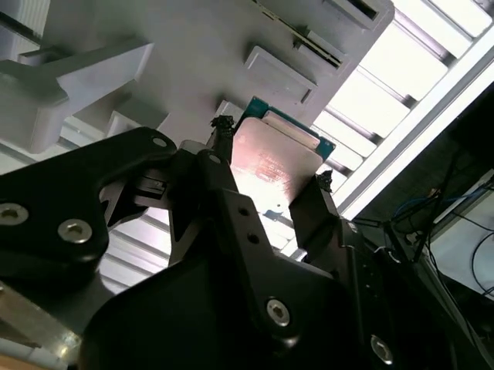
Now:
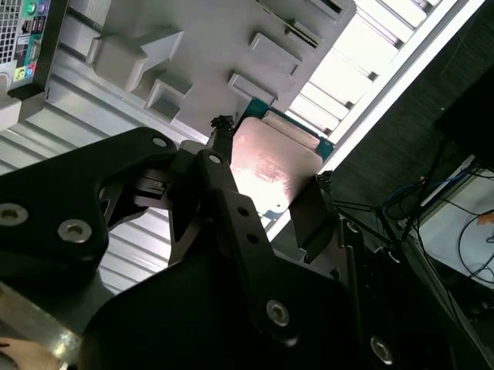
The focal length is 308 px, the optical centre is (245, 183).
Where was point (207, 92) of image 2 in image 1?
[188, 123]
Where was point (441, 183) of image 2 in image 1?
[457, 199]
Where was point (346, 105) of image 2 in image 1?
[372, 139]
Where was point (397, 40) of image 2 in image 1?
[447, 54]
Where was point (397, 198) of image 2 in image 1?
[407, 212]
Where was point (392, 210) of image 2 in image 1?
[401, 224]
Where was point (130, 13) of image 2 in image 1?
[78, 18]
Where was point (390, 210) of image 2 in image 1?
[399, 225]
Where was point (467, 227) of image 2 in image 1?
[481, 243]
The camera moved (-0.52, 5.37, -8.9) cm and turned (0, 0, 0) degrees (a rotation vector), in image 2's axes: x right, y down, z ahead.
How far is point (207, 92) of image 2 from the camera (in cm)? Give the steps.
Match in image 1: (188, 123)
Lens distortion: small
Without the rotation = (188, 123) rotated by (0, 0, 0) degrees = (188, 123)
Shift in y = 123 - 92 = 31 px
Pixels from centre = 123 - 183 = -60 px
Depth = (focal length * move down - pixels from centre * move ahead) / shift = (308 * 5.37 - (-60) * (-8.9)) / 31 = (1653.96 - 534) / 31 = 1119.96 / 31 = 36.1 cm
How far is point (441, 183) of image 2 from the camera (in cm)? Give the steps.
Match in image 1: (457, 199)
Lens distortion: small
Without the rotation = (457, 199) rotated by (0, 0, 0) degrees = (457, 199)
Shift in x = 457 - 441 = 16 px
Pixels from centre = 457 - 245 = 212 px
Depth = (focal length * move right - pixels from centre * move ahead) / shift = (308 * (-0.52) - 212 * (-8.9)) / 16 = (-160.16 - (-1886.8)) / 16 = 1726.64 / 16 = 107.9 cm
